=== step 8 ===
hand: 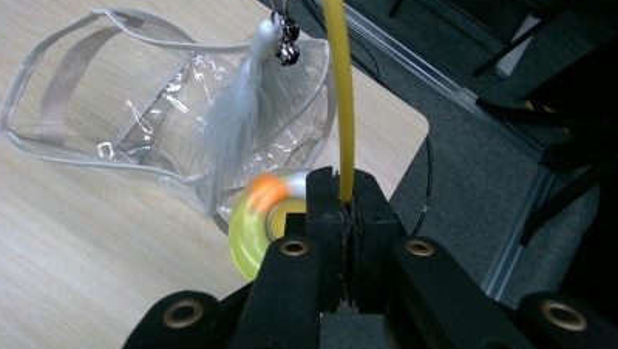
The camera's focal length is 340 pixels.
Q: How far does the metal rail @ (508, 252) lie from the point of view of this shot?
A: The metal rail @ (508, 252) has a depth from the camera of 1213 mm.
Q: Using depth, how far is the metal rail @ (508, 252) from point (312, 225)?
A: The distance separating the metal rail @ (508, 252) and point (312, 225) is roughly 1370 mm.
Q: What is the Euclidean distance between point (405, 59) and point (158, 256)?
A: The distance separating point (405, 59) and point (158, 256) is roughly 1205 mm.
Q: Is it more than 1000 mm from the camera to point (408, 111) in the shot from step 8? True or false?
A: False.
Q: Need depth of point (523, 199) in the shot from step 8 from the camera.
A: The distance between the lens and point (523, 199) in the shot from step 8 is 1271 mm.
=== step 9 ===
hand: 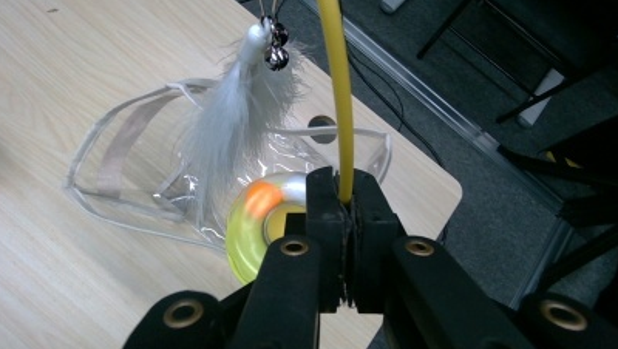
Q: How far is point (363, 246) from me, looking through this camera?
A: The range from the camera to point (363, 246) is 79 mm.
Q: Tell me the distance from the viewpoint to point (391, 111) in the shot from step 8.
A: Relative to the camera, point (391, 111) in the shot from step 8 sits at a depth of 547 mm.
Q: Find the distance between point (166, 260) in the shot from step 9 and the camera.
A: Relative to the camera, point (166, 260) in the shot from step 9 sits at a depth of 455 mm.
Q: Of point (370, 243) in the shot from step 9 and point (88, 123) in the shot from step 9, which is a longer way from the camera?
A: Of the two, point (370, 243) in the shot from step 9 and point (88, 123) in the shot from step 9, the farther is point (88, 123) in the shot from step 9.
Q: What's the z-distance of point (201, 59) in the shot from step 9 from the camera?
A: Along the camera's viewing axis, point (201, 59) in the shot from step 9 is 534 mm out.
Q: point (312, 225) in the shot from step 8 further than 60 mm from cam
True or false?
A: True.
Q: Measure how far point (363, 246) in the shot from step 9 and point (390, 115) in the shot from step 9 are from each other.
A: The distance from point (363, 246) in the shot from step 9 to point (390, 115) in the shot from step 9 is 1286 mm.
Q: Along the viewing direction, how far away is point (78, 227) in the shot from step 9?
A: In camera coordinates, point (78, 227) in the shot from step 9 has a depth of 447 mm.
